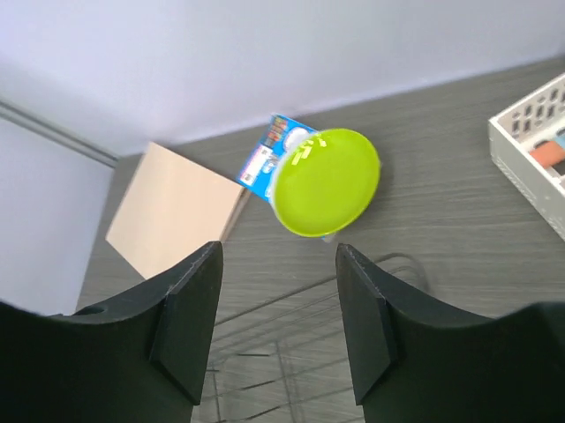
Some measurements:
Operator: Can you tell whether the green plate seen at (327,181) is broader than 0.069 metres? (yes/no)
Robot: yes
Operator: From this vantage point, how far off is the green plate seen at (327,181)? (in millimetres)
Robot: 471 millimetres
